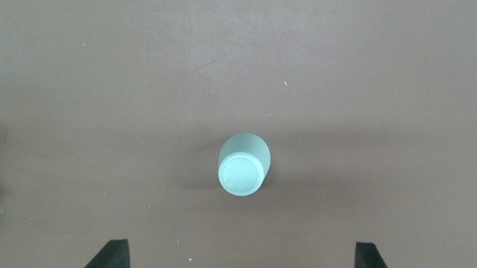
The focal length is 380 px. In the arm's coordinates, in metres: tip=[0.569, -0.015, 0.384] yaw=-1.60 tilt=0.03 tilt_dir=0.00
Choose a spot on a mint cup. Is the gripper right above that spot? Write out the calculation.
Mint cup: at (245, 164)
Going straight down, the gripper lands at: (261, 131)
Error right in the image ~ -0.018 m
Error up in the image ~ -0.030 m
Image right, in the arm's axes = (cos(yaw), sin(yaw)) = (cos(-1.60), sin(-1.60)) = (-0.029, -1.000)
Image up, in the arm's axes = (-sin(yaw), cos(yaw)) = (1.000, -0.029)
Move = error right * image right + error up * image up = -0.018 * (-0.029, -1.000) + (-0.030) * (1.000, -0.029) = (-0.029, 0.019) m
Target = tip + move = (0.569, -0.015) + (-0.029, 0.019) = (0.540, 0.004) m
Distance to move = sqrt((-0.029)**2 + 0.019**2) = 0.035 m
Lined up (within 0.02 m)? 0.035 >= 0.02, so no
